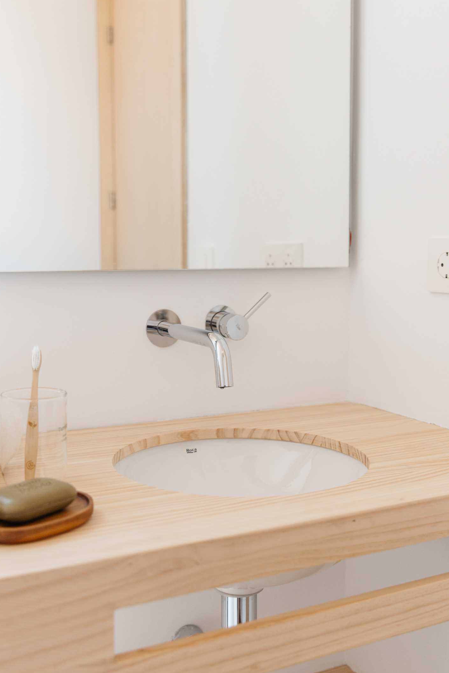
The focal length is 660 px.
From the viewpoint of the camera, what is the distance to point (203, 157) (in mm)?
1113

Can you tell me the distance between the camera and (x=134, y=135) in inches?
40.7

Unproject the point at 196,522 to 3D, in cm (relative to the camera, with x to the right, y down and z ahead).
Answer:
(-3, 19, 67)

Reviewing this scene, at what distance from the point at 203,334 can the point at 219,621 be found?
590 mm

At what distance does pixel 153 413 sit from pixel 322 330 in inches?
14.7

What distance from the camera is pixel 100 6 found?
99cm

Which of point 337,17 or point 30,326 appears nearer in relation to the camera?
point 30,326

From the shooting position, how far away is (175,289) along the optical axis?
3.68ft

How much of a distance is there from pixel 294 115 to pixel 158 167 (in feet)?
0.98

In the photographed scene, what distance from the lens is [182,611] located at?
121cm

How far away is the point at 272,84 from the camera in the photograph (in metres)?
1.17

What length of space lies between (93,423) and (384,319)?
1.82ft

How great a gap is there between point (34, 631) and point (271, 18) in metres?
1.04

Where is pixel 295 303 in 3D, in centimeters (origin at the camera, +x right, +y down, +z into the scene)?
(13, -6, 124)

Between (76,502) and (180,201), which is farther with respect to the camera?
(180,201)

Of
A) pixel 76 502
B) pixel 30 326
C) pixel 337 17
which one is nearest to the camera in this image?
pixel 76 502

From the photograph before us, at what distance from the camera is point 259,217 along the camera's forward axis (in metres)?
1.18

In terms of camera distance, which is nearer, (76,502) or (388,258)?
(76,502)

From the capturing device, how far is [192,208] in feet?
3.64

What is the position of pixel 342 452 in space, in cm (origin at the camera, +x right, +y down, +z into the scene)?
(18, 17, 98)

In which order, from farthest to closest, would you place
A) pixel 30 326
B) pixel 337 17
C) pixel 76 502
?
pixel 337 17, pixel 30 326, pixel 76 502

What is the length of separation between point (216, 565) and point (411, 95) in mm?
851

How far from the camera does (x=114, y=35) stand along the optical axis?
1003 millimetres
